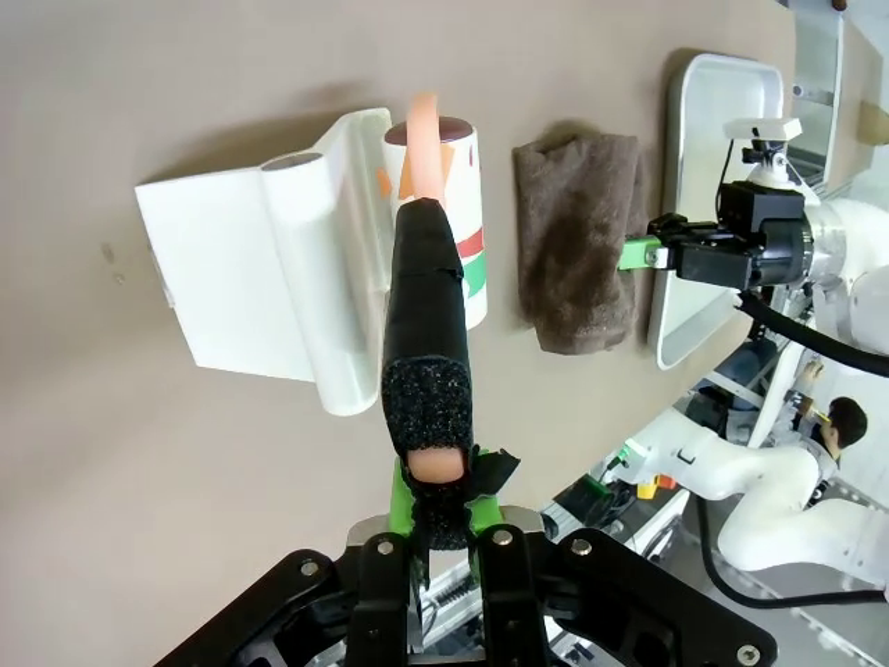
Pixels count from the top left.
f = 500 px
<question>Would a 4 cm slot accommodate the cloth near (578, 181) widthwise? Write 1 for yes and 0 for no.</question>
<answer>0</answer>
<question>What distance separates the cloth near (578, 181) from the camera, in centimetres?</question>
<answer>The cloth near (578, 181) sits about 34.6 cm away.</answer>
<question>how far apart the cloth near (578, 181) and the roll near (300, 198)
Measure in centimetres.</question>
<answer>My estimate is 24.7 cm.</answer>
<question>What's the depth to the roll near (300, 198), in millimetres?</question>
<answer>About 159 mm.</answer>
